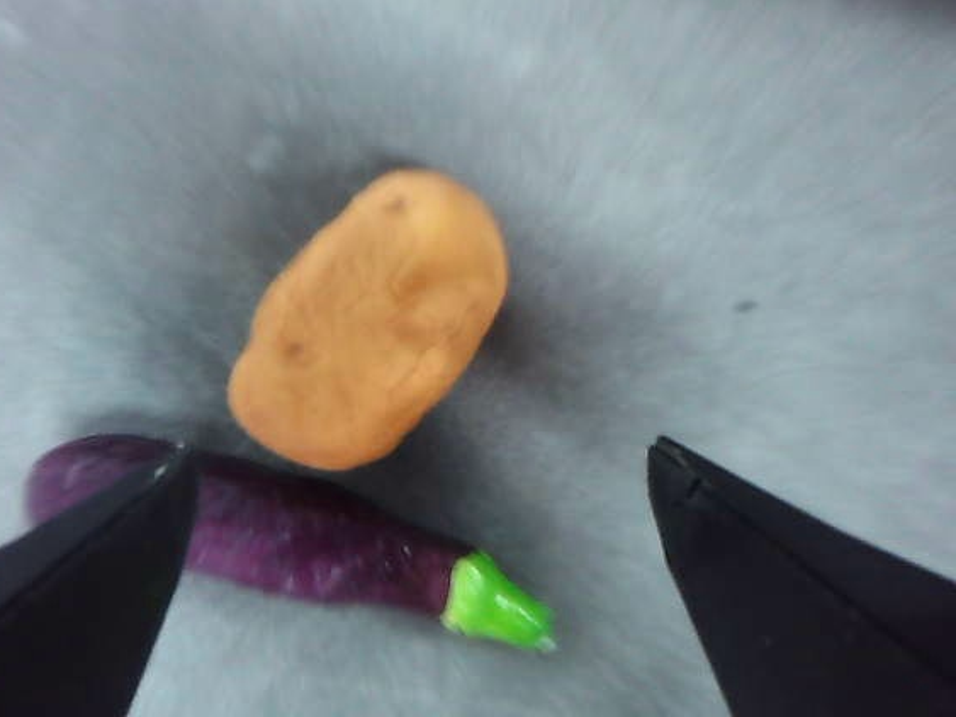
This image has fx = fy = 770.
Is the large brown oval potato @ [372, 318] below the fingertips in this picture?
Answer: No.
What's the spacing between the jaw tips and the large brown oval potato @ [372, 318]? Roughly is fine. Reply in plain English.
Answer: 9 centimeters, roughly.
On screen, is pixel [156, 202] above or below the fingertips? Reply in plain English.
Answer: In the shot, pixel [156, 202] is above the fingertips.
